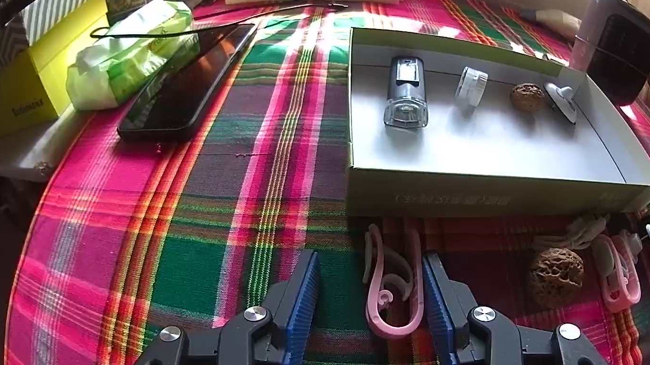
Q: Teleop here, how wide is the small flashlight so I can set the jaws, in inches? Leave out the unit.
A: 0.9
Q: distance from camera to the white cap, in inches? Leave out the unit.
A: 7.6
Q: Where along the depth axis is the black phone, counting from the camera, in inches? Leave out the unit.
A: 6.6
